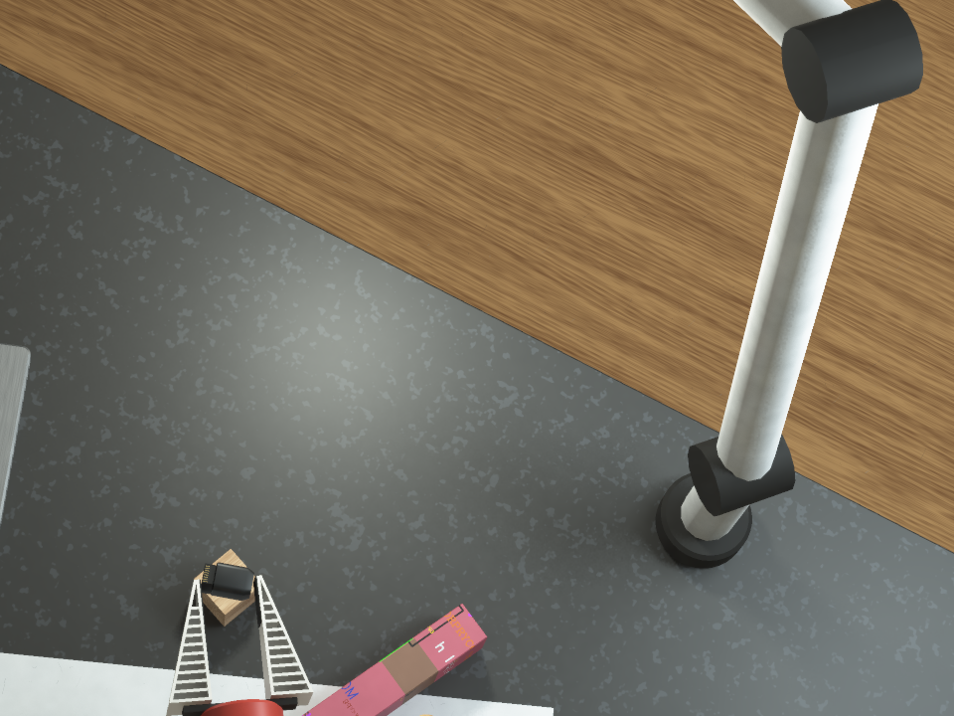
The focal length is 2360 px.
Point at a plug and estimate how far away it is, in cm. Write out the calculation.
Pixel: (228, 581)
Endpoints: (203, 576), (252, 585)
Span in pixels = √((252 - 203)² + (585 - 576)²) = 50 px
True span ≈ 4.1 cm
Distance = focal length · true span / span in pixels = 2360 · 4.1 / 50 = 193.5 cm
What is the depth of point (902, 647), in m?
2.229
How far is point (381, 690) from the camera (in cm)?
211.0
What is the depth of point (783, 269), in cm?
178.0
